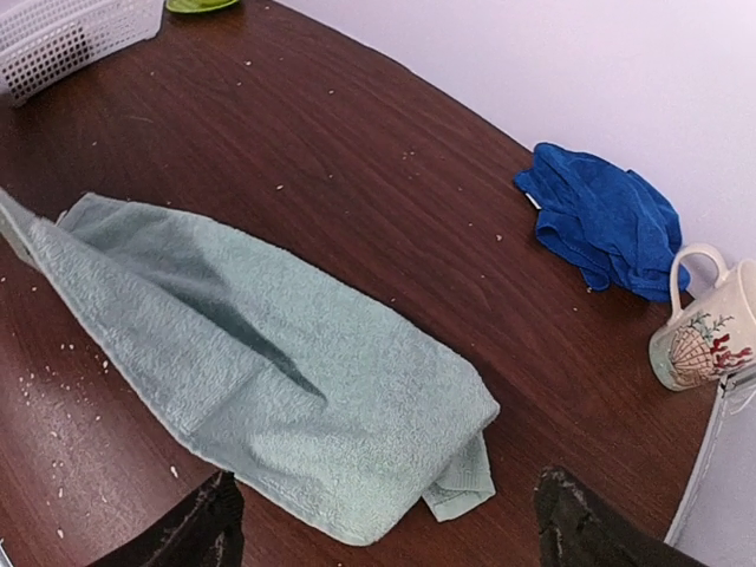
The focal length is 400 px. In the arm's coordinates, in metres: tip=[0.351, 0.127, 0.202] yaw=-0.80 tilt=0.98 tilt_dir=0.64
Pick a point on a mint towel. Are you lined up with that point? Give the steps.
Mint towel: at (281, 375)
Going straight down, the gripper lands at: (341, 501)
Error right in the image ≈ -0.044 m
Error up in the image ≈ 0.083 m
Image right, in the arm's axes = (cos(yaw), sin(yaw)) = (cos(-0.80), sin(-0.80)) = (0.697, -0.717)
Image up, in the arm's axes = (-sin(yaw), cos(yaw)) = (0.717, 0.697)
Move = error right × image right + error up × image up = -0.044 × (0.697, -0.717) + 0.083 × (0.717, 0.697) = (0.029, 0.089) m
Goal = tip + move = (0.351, 0.127) + (0.029, 0.089) = (0.380, 0.216) m
Distance to move = √(0.029² + 0.089²) = 0.094 m
Lined up (within 0.02 m)? 0.094 ≥ 0.02, so no
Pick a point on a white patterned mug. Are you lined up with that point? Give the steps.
White patterned mug: at (704, 343)
Going straight down, the gripper lands at: (341, 501)
Error right in the image ≈ 0.314 m
Error up in the image ≈ 0.095 m
Image right, in the arm's axes = (cos(yaw), sin(yaw)) = (cos(-0.80), sin(-0.80)) = (0.697, -0.717)
Image up, in the arm's axes = (-sin(yaw), cos(yaw)) = (0.717, 0.697)
Move = error right × image right + error up × image up = 0.314 × (0.697, -0.717) + 0.095 × (0.717, 0.697) = (0.287, -0.159) m
Goal = tip + move = (0.351, 0.127) + (0.287, -0.159) = (0.638, -0.032) m
Distance to move = √(0.287² + (-0.159)²) = 0.328 m
Lined up (within 0.02 m)? 0.328 ≥ 0.02, so no
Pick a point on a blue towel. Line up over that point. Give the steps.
Blue towel: at (605, 219)
Going straight down, the gripper lands at: (341, 501)
Error right in the image ≈ 0.256 m
Error up in the image ≈ 0.245 m
Image right, in the arm's axes = (cos(yaw), sin(yaw)) = (cos(-0.80), sin(-0.80)) = (0.697, -0.717)
Image up, in the arm's axes = (-sin(yaw), cos(yaw)) = (0.717, 0.697)
Move = error right × image right + error up × image up = 0.256 × (0.697, -0.717) + 0.245 × (0.717, 0.697) = (0.354, -0.013) m
Goal = tip + move = (0.351, 0.127) + (0.354, -0.013) = (0.705, 0.114) m
Distance to move = √(0.354² + (-0.013)²) = 0.354 m
Already lined up (within 0.02 m)? 0.354 ≥ 0.02, so no
